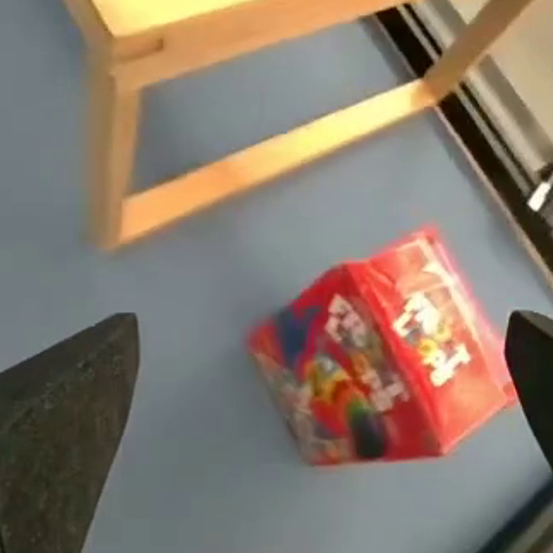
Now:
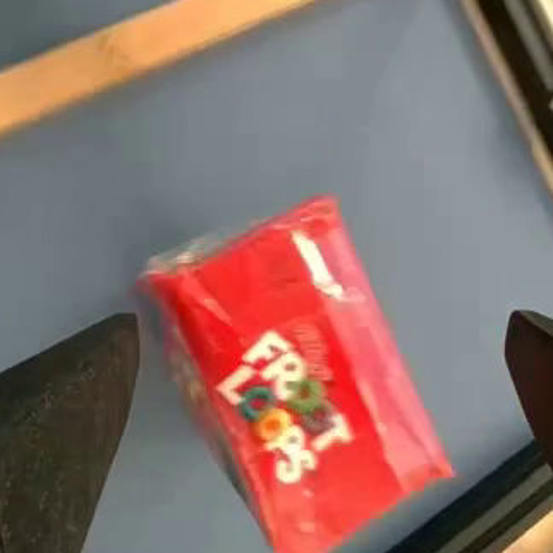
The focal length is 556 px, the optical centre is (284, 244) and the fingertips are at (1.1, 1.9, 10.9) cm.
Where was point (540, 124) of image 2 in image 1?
[520, 221]
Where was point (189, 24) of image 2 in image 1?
[280, 155]
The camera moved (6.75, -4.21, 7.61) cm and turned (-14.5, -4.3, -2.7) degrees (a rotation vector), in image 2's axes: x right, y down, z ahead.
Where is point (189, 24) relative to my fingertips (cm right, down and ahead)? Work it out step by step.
In image 1: (280, 155)
Lens distortion: small
Corrected for the turn = (280, 155) rotated by (14.5, 4.3, 2.7) degrees = (331, 2)
Shift in x = 331 - 189 = 142 px
Pixels from centre = 331 - 284 = 47 px
Depth = (focal length * move right - pixels from centre * move ahead) / shift = (556 * 6.75 - 47 * 7.61) / 142 = (3753 - 357.67) / 142 = 3395.33 / 142 = 23.9 cm
Right of the camera = (x - centre x) * depth / focal length = (189 - 284) * 23.9 / 556 = -4.1 cm
Down from the camera = (y - centre y) * depth / focal length = (24 - 244) * 23.9 / 556 = -9.5 cm
Offset = (right, down, depth) - fingertips = (-4.1, -9.5, 23.9) - (1.1, 1.9, 10.9) = (-5.2, -11.4, 13.0) cm
Would closing now pinch that exact spot? no
